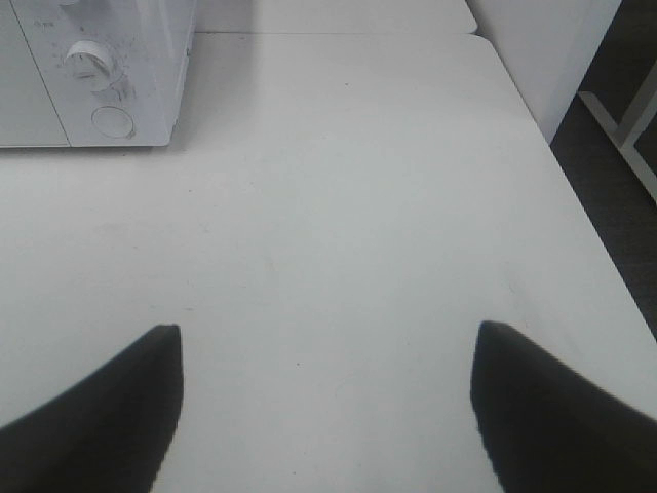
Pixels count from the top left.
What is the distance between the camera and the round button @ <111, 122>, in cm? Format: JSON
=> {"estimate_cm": 47.6}
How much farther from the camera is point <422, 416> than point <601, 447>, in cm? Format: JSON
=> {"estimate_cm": 29.0}
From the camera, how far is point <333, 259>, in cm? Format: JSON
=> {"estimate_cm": 44.7}
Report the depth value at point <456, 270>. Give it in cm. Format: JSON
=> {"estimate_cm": 44.7}
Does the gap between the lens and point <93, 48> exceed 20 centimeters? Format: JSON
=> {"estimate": true}
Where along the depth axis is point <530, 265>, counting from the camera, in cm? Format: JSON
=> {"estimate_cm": 45.4}
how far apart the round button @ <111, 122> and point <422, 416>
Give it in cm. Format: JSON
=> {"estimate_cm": 36.9}
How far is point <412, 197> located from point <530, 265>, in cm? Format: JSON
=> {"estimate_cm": 12.4}
